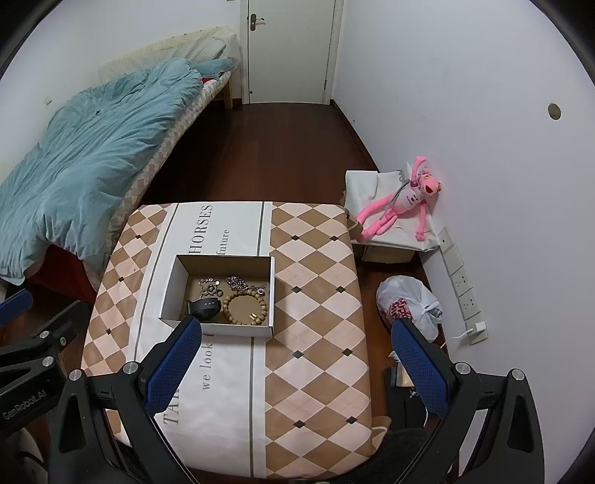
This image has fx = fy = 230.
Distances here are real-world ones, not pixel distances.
How far is it from the point at (x=126, y=168) over to the point at (x=319, y=235)?
=> Approx. 60.0 cm.
distance from camera to the point at (x=126, y=190)?
=> Approx. 55.2 cm.
Quick one: depth of the point at (x=206, y=212)?
=> Approx. 52.0 cm.
I'm trying to tell which is farther from the camera, the point at (x=266, y=99) or the point at (x=319, y=235).
=> The point at (x=266, y=99).
Along the viewing direction, how far away is the point at (x=195, y=142)?
=> Approx. 155.0 cm.
